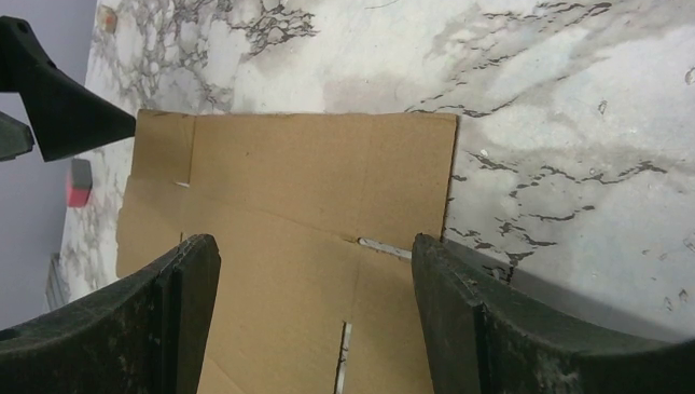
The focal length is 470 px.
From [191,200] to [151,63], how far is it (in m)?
0.17

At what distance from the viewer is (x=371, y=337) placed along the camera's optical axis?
170 millimetres

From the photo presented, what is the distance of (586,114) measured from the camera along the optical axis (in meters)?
0.12

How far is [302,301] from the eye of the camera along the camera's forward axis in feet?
0.67

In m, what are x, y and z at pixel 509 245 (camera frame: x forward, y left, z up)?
(0.132, -0.045, -0.013)

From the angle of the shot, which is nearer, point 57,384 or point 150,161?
point 57,384

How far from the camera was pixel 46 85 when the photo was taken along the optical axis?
0.30 metres

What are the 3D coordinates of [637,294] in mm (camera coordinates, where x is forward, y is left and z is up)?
(107, -65, -22)

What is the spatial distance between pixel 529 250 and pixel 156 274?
0.10 meters

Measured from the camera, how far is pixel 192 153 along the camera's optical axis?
307 mm

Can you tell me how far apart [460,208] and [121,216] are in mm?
364

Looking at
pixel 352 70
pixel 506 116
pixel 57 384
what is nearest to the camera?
pixel 57 384

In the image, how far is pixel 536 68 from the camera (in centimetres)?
12.9

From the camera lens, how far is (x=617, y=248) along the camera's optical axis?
4.36 inches

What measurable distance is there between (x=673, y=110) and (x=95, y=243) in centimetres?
54.8

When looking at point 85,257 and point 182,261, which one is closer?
point 182,261

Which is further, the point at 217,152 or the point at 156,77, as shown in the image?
the point at 156,77

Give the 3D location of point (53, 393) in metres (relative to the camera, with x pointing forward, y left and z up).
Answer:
(0.061, 0.039, -0.026)

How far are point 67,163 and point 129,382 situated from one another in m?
0.73

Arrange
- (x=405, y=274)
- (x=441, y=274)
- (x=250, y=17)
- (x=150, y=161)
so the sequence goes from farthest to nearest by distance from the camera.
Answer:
(x=150, y=161) > (x=250, y=17) > (x=405, y=274) > (x=441, y=274)

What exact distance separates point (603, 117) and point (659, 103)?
0.01 metres

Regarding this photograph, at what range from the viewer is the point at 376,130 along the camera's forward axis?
0.17 meters

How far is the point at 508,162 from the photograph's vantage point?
13.3 cm
